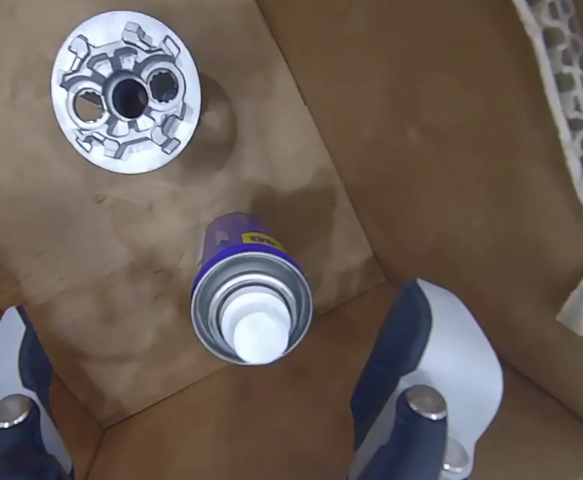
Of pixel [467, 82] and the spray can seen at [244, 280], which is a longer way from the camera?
The spray can seen at [244, 280]
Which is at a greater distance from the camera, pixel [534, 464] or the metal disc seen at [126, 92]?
The metal disc seen at [126, 92]
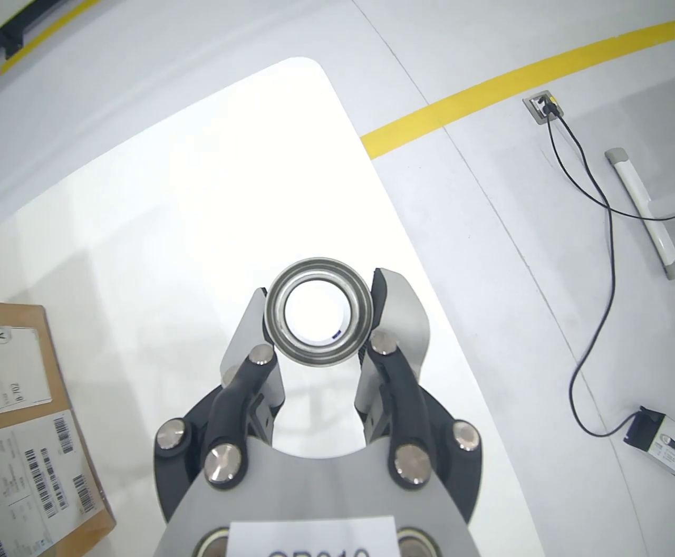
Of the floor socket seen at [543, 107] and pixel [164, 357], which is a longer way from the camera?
The floor socket seen at [543, 107]
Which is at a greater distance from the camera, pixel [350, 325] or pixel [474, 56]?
Pixel [474, 56]
